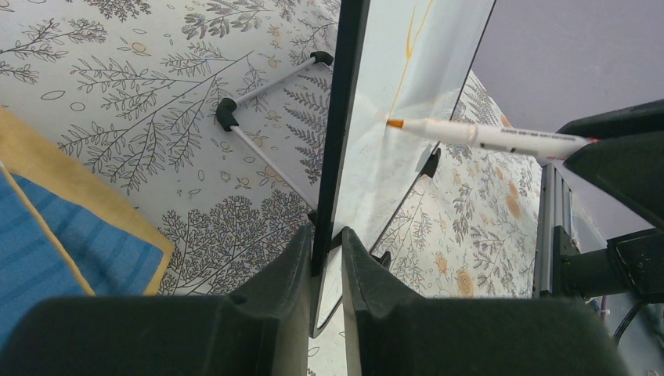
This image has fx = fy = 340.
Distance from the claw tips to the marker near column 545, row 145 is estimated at 95 mm.
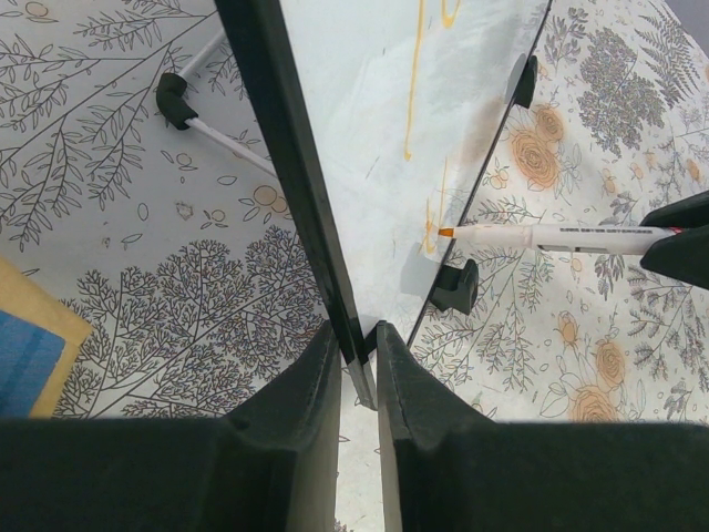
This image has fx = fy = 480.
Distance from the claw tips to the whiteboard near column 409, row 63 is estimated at 81 mm.
